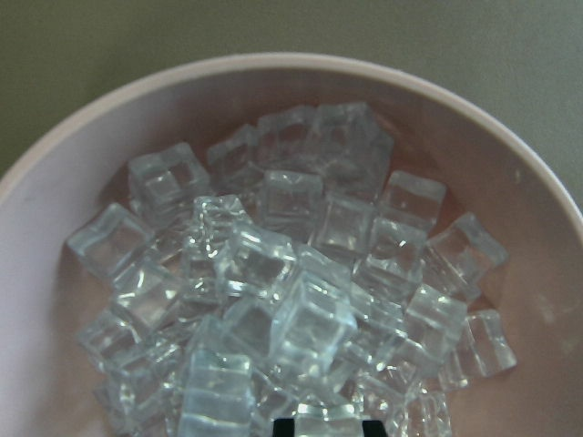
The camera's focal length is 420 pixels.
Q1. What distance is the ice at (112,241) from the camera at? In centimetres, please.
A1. roughly 16.2 centimetres

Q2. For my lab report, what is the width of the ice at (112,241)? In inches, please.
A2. roughly 0.9 inches

